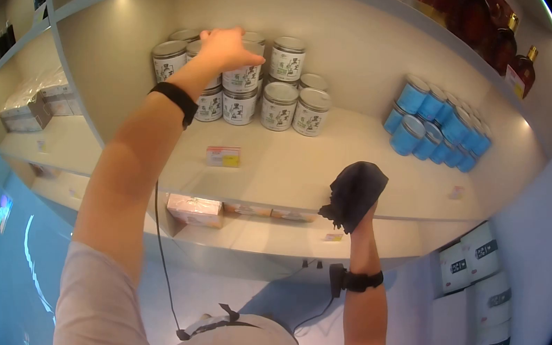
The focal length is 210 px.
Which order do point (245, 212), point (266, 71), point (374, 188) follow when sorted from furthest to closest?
point (245, 212), point (266, 71), point (374, 188)

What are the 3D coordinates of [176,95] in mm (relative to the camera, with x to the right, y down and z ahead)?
(-133, -105, 255)

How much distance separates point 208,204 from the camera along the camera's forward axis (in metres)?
0.63

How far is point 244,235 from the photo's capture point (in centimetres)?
75.5

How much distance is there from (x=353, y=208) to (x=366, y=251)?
91mm

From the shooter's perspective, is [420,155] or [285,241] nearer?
[420,155]

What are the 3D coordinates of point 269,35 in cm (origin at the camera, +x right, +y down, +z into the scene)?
(-1.3, -35.1, 46.9)

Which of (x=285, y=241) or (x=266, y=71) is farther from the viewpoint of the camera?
(x=285, y=241)

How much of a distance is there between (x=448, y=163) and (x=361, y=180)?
19.63 inches

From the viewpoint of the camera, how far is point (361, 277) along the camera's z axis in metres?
0.35

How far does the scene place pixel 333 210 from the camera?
0.39 m

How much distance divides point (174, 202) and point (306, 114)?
18.40 inches

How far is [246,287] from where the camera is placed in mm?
1300

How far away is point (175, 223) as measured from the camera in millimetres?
685

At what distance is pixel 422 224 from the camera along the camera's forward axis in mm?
820

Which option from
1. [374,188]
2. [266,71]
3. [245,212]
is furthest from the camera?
[245,212]

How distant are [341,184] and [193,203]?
1.468 ft

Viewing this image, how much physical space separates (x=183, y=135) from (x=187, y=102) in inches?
9.51

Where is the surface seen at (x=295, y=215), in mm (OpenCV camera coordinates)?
(71, 151, 750)

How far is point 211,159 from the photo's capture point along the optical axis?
1.423ft

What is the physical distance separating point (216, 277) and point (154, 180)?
118.6 cm

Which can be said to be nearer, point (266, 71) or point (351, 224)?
point (351, 224)

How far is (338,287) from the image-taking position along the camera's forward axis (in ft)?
1.23
